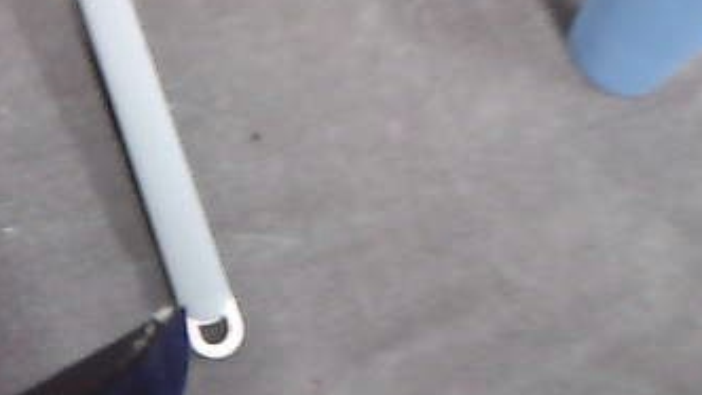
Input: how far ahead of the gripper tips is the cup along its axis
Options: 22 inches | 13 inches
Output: 13 inches
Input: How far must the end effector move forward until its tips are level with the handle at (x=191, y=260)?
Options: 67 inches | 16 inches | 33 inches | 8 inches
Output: 8 inches
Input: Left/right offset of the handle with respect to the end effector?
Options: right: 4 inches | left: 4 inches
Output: left: 4 inches
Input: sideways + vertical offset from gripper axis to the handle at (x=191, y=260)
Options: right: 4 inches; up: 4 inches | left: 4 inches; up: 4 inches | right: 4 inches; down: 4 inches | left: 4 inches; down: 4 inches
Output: left: 4 inches; down: 4 inches
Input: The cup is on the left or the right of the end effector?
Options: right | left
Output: right
